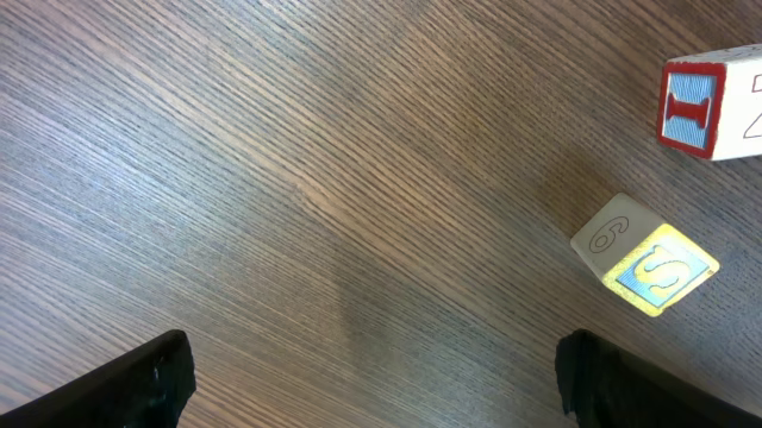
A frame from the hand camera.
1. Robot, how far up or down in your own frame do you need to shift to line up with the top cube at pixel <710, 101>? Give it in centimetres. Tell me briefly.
The top cube at pixel <710, 101> is 5.2 cm up.
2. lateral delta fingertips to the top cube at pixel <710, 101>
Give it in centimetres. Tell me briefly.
Close to 10.2 cm to the right.
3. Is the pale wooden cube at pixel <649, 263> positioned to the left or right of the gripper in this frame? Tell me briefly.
Right, I think.
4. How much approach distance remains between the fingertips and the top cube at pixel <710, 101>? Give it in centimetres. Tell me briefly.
5.0 cm in the pointing direction.
